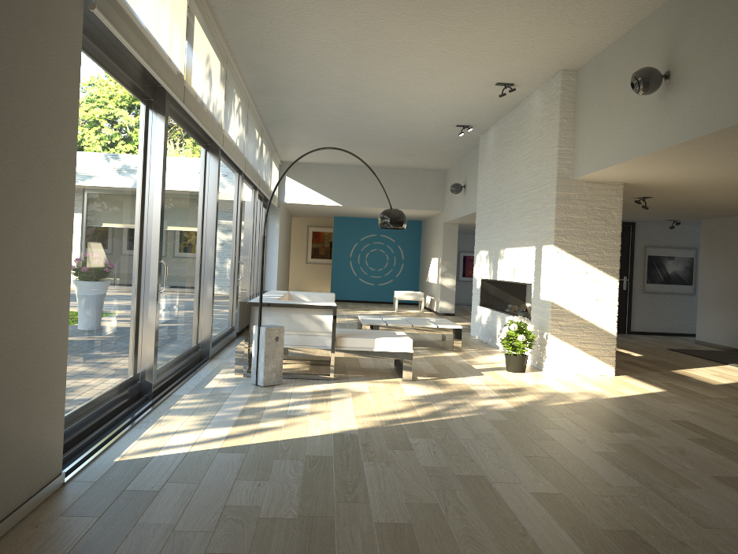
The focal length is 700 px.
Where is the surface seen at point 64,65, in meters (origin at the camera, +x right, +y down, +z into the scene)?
(-1.24, -0.86, 2.83)

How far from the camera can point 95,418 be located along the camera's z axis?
403cm

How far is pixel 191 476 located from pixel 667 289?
10.8 meters

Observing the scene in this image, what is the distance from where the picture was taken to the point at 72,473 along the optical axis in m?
3.17

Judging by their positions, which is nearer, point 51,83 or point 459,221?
point 51,83

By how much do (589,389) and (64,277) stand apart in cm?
466

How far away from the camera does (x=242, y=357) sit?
19.9 ft

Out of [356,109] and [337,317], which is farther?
[337,317]

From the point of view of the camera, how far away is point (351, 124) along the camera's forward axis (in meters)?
10.2

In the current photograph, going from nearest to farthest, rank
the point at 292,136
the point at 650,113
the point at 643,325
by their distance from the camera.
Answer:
the point at 650,113
the point at 292,136
the point at 643,325

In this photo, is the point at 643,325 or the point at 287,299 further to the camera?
the point at 643,325

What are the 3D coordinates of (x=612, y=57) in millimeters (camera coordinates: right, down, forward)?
(2132, -1918, 6076)

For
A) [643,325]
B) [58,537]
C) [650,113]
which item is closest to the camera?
[58,537]

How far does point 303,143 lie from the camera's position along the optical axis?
1212 cm

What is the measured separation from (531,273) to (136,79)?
4.75m

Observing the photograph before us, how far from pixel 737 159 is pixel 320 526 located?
445cm

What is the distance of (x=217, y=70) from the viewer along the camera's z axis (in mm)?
6342

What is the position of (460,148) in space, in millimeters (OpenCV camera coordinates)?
(1557, -2188, 11856)

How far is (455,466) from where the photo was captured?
3.59m

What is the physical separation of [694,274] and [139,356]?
10.3 meters

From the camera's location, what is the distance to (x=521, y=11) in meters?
5.44

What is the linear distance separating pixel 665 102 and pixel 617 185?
2.00 m

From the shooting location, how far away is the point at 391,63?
702cm
